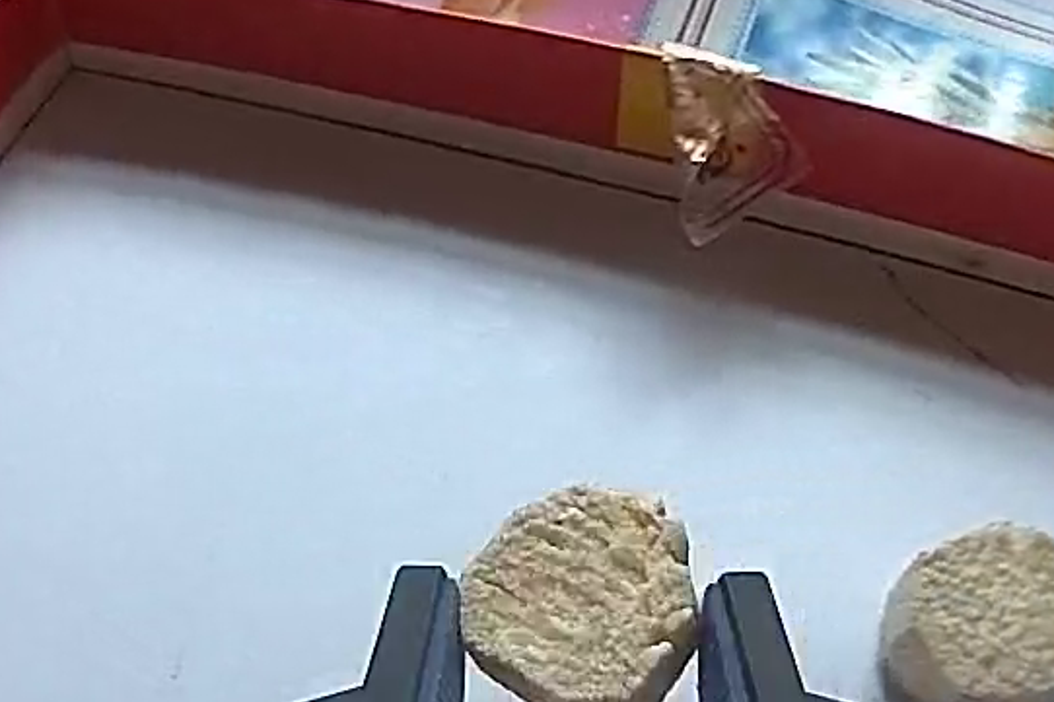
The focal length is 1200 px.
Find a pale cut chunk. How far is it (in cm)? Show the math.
Pixel: (572, 597)
Edges: (523, 700), (650, 497)
Size in pixels = √((650 − 523)² + (700 − 497)²) = 239 px
Actual size ≈ 2.5 cm
Distance from the camera = focal length × actual size ÷ size in pixels = 1200 × 2.5 ÷ 239 = 12.6 cm
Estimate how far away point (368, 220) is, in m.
0.214
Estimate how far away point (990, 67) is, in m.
0.255
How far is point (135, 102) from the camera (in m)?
0.232
